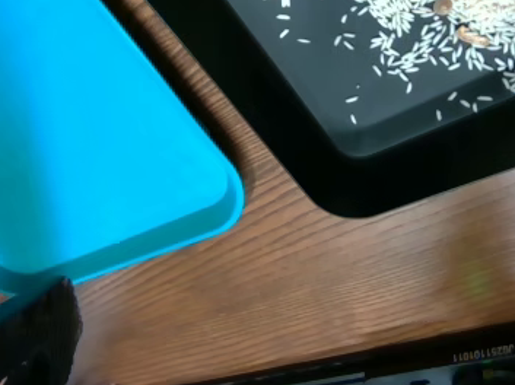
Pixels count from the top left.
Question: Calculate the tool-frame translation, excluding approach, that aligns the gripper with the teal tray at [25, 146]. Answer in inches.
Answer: 7.6 inches left, then 2.9 inches down

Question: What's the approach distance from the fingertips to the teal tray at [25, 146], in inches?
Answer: 8.6 inches

